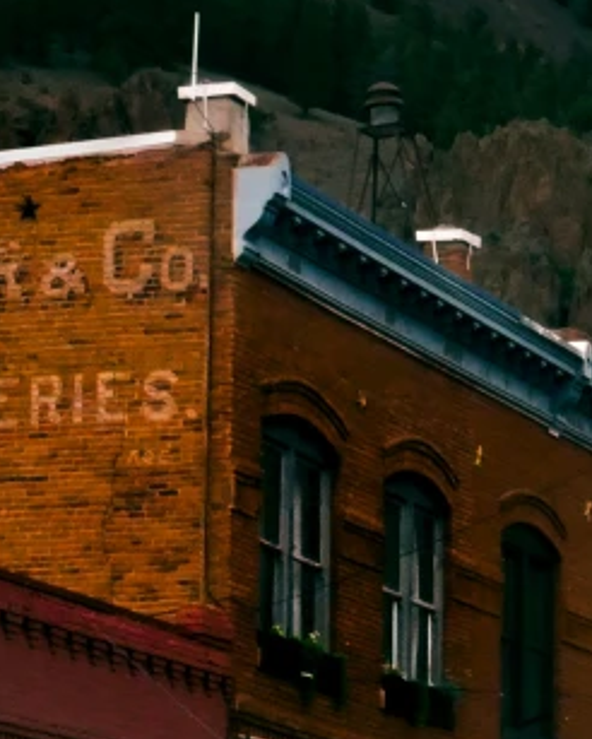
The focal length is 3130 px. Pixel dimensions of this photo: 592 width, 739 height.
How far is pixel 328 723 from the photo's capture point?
30098 mm

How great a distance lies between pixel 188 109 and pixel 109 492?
3.64 m

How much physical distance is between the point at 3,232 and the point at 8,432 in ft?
6.24

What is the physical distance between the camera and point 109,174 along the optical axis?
96.1 feet

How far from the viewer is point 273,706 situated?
95.3ft

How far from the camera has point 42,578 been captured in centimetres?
2913

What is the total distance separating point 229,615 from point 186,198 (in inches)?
152

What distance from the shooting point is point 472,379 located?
33673mm

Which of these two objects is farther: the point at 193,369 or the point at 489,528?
the point at 489,528

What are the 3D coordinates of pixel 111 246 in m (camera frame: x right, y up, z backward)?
(-1.71, 1.14, -29.09)

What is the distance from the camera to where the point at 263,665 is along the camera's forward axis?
28.9m

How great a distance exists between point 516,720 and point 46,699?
10.4m

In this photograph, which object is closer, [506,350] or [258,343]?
[258,343]

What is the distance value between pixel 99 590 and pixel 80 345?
2.29 m

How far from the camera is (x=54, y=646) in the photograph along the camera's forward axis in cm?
2556

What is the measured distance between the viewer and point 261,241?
29.0 meters

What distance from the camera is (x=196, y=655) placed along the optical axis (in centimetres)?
2754

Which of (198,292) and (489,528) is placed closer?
(198,292)

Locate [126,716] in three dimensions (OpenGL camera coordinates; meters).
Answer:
(-1.44, -2.93, -26.51)

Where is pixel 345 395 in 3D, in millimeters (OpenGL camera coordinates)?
(486, -261, -30855)

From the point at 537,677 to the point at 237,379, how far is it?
822 cm
